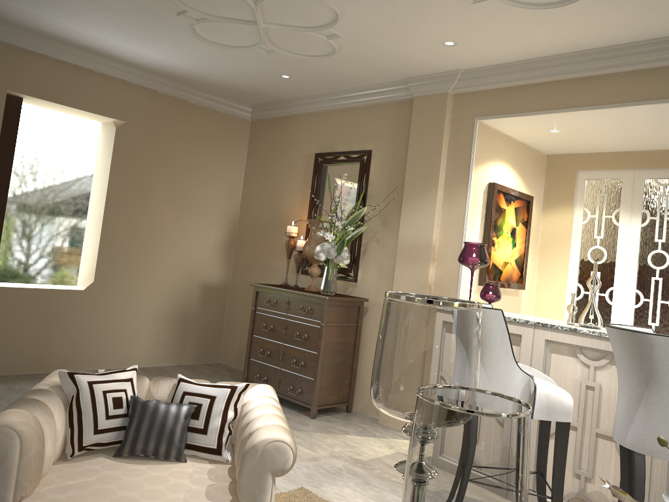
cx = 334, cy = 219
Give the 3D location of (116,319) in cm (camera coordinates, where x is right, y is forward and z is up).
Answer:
(-172, 457, -78)

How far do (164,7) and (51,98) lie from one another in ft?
4.59

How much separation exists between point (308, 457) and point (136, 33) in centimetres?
282

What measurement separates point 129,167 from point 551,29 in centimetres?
323

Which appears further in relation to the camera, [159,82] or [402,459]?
[159,82]

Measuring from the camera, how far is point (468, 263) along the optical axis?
337 centimetres

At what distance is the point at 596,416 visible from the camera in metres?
2.64

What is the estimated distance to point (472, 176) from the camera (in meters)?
3.73

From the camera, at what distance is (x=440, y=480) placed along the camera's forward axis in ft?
3.48

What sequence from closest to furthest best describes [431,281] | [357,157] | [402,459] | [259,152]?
[402,459] → [431,281] → [357,157] → [259,152]

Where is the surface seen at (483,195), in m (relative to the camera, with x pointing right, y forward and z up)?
(0.99, 3.86, 0.17)

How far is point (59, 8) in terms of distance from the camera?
3501 millimetres

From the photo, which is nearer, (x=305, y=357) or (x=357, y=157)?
(x=305, y=357)

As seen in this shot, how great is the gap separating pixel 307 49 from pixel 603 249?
8.29ft

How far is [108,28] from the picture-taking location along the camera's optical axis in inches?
148

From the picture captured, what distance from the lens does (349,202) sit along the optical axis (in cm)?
444

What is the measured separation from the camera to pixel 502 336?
235cm

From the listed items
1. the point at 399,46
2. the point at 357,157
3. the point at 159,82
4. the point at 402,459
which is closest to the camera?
the point at 402,459

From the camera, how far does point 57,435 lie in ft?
5.74

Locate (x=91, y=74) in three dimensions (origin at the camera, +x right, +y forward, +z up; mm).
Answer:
(-1828, 4358, 1098)

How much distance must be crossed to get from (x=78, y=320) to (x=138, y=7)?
236 cm

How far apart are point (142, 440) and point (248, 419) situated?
1.10ft

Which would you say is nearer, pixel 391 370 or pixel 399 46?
pixel 391 370
